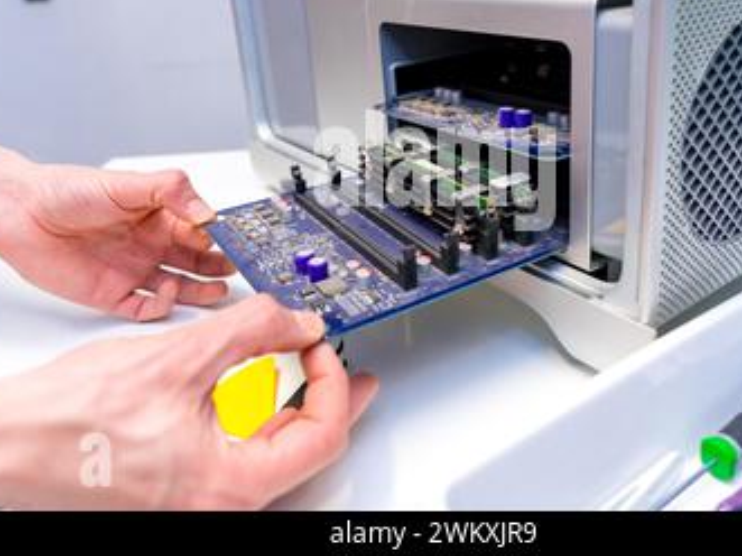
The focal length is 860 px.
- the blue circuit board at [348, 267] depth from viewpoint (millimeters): 433
